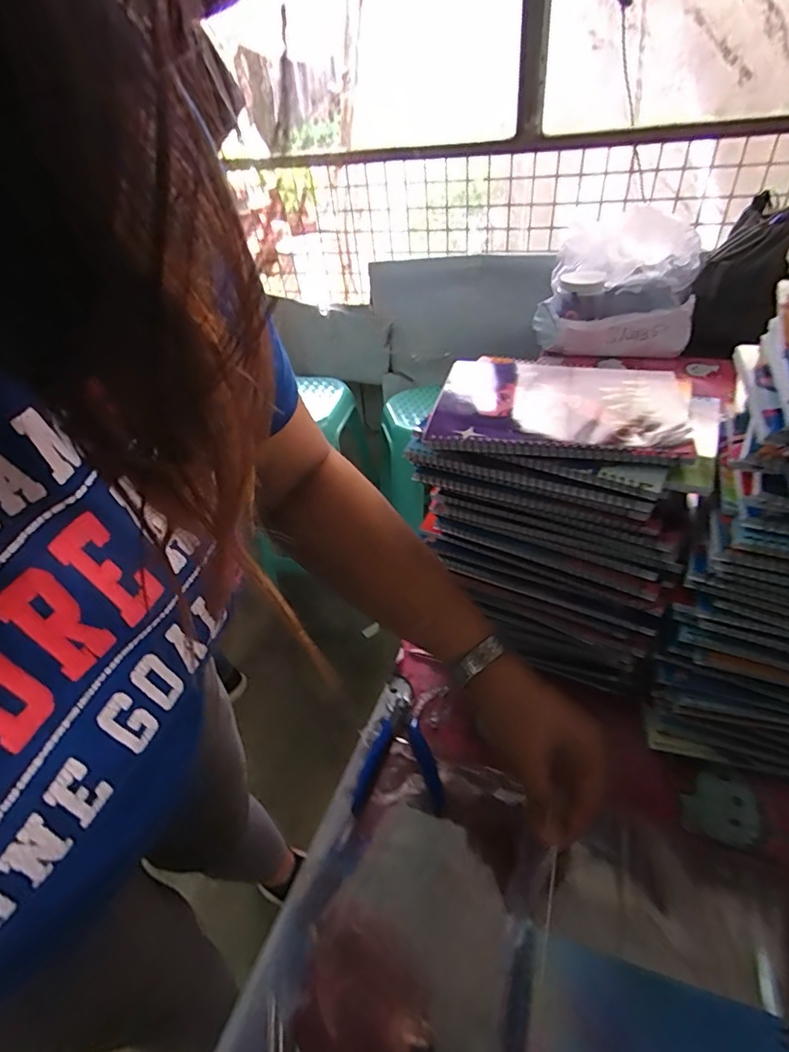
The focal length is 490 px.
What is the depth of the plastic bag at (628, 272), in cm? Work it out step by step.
Edges: (536, 310), (694, 308)
True size ≈ 36.4 cm
Size in pixels = √((694 − 536)² + (310 − 308)²) = 158 px
Distance = focal length × true size ÷ size in pixels = 490 × 36.4 ÷ 158 = 112.9 cm
